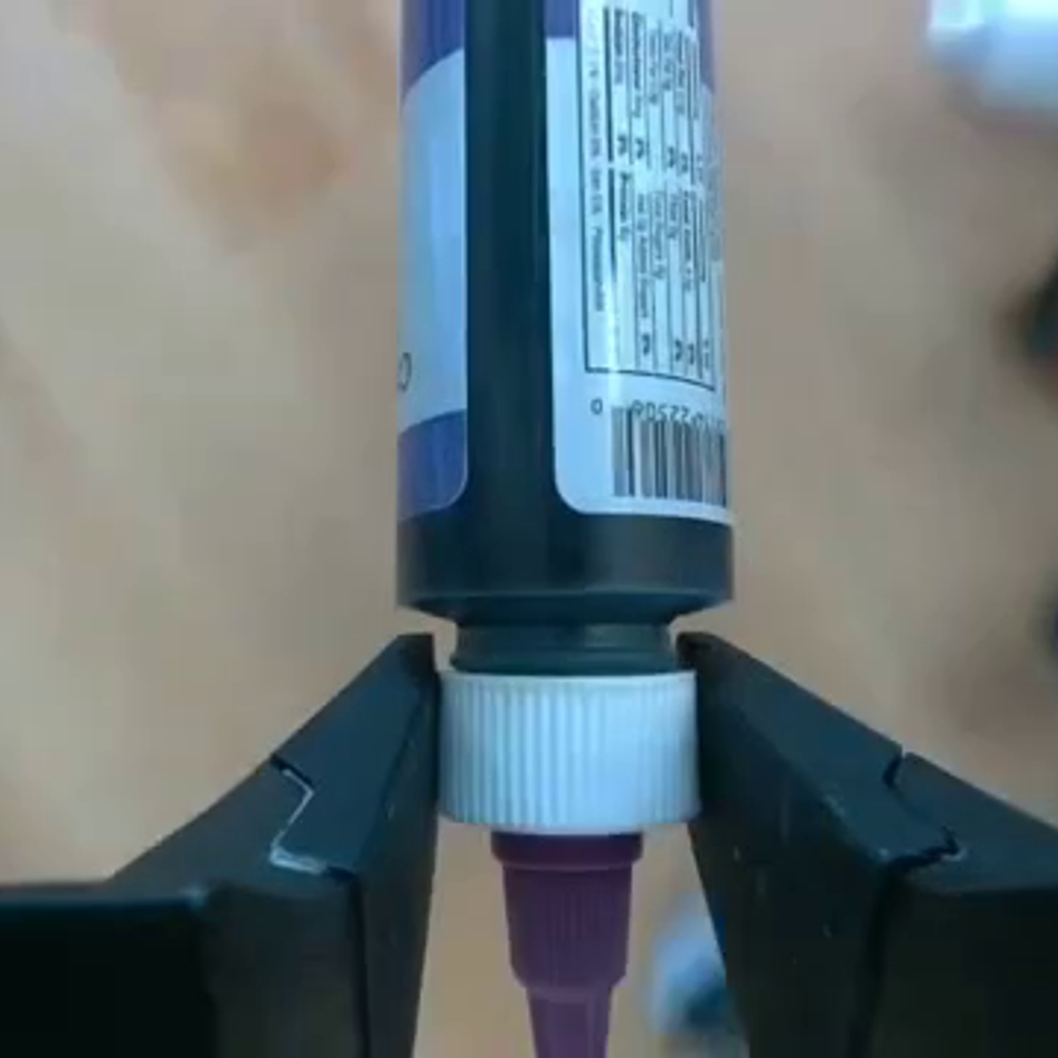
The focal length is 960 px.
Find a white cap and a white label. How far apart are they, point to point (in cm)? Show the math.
White cap: at (565, 747), depth ≈ 8.4 cm
White label: at (639, 327), depth ≈ 8.7 cm
Difference across the image ≈ 3.8 cm
Depth difference = 8.7 − 8.4 = 0.3 cm
Straight-line distance = √(difference across the image² + depth difference²) = √(3.8² + 0.3²) = 3.8 cm
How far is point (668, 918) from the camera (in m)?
0.148
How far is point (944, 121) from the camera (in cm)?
13.8
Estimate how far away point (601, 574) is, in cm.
8.3
